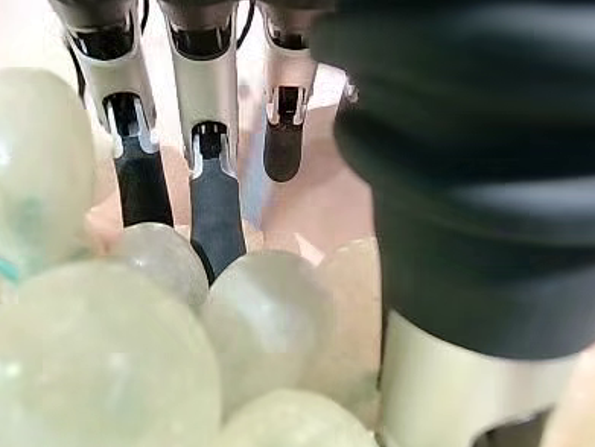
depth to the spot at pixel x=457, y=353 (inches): 2.6
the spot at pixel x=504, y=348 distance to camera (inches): 2.5
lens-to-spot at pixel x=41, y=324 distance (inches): 2.8
